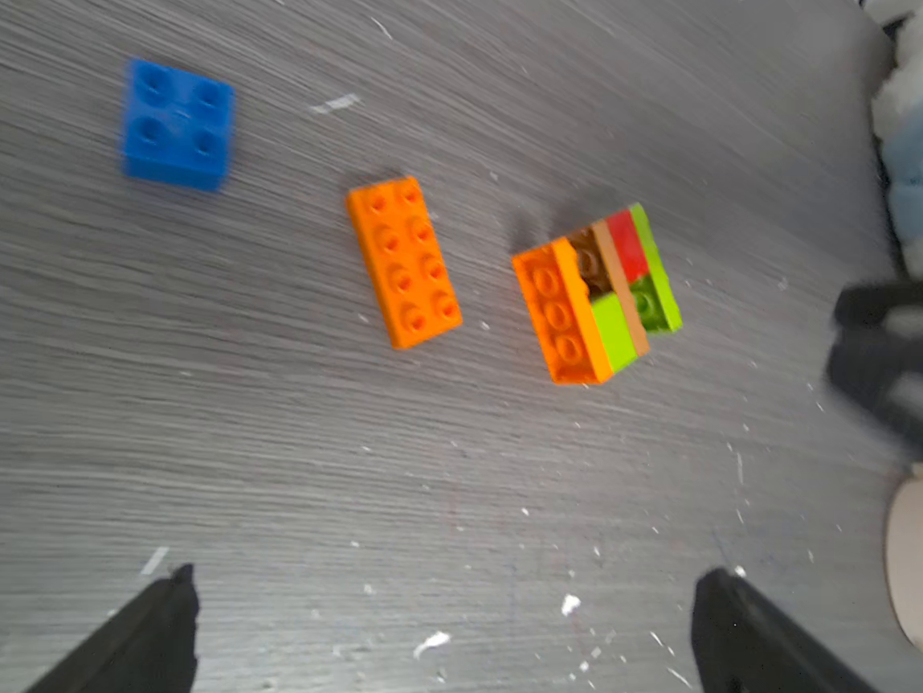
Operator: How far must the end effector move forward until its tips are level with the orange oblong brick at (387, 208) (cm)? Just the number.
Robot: 15.5
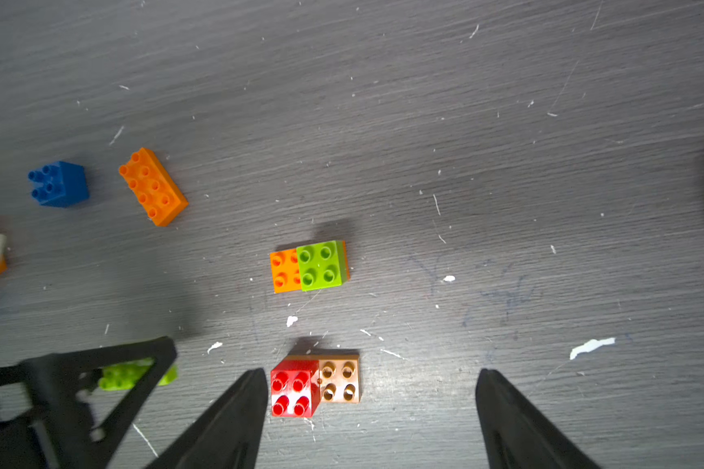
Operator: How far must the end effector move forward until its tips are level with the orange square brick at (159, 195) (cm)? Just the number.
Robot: 16.7
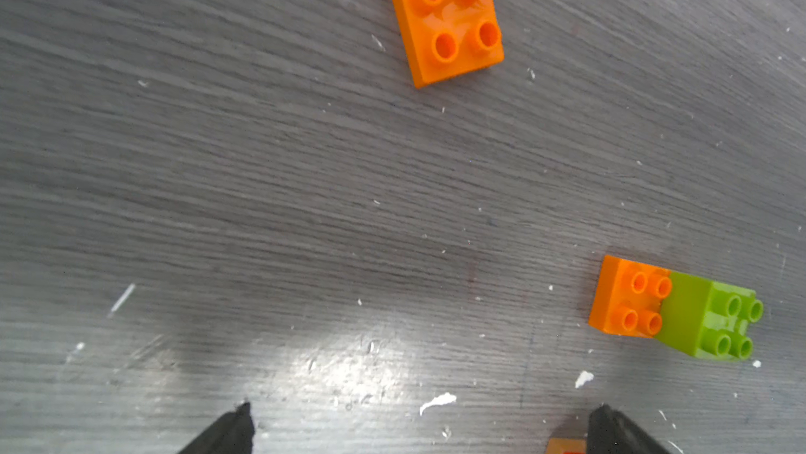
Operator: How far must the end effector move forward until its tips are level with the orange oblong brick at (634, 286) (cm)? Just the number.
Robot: 6.9
